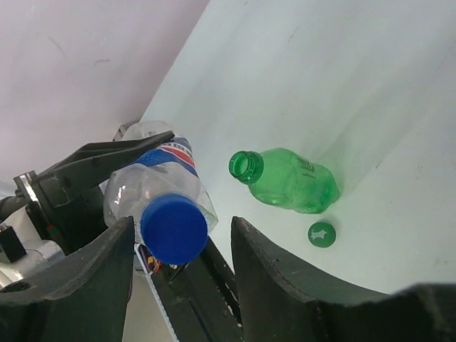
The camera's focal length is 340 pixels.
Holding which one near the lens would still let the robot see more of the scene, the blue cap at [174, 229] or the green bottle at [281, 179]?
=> The blue cap.
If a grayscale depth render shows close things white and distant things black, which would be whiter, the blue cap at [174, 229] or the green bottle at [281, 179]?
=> The blue cap.
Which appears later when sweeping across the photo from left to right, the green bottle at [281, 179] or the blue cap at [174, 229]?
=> The green bottle.
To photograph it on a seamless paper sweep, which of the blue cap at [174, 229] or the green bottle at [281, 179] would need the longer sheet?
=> The green bottle.
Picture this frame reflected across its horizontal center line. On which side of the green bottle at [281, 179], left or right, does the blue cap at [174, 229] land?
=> Left.
